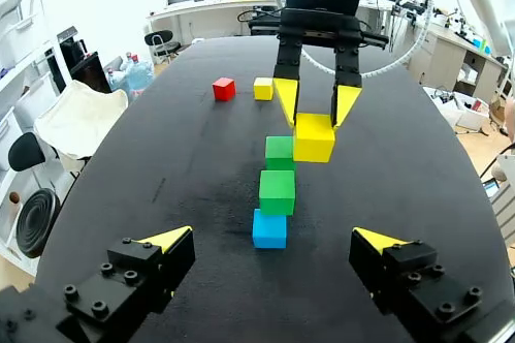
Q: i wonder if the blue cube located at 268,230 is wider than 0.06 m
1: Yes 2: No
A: 2
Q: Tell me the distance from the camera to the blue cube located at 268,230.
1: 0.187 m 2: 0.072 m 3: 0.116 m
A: 1
